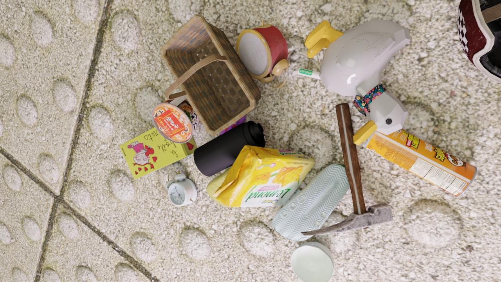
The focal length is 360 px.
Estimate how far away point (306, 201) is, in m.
0.882
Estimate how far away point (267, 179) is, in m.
0.842
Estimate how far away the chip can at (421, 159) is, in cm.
78.3
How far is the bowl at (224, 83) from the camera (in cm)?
94.3
